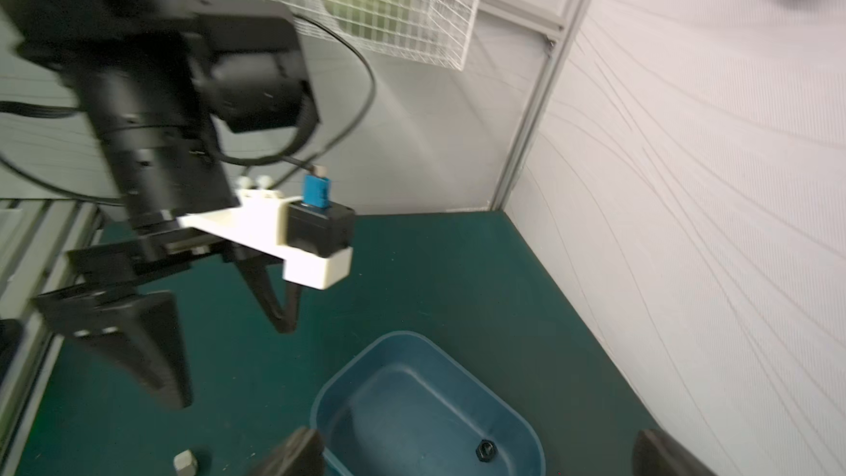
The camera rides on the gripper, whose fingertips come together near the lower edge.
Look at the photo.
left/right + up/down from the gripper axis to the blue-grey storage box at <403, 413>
Aligning the claw with the blue-grey storage box at <403, 413> in the tool frame takes 92 mm left and 268 mm down.
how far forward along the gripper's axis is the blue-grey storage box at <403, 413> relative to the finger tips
The forward offset of the blue-grey storage box at <403, 413> from the gripper's fingertips along the gripper's axis is 237 mm.
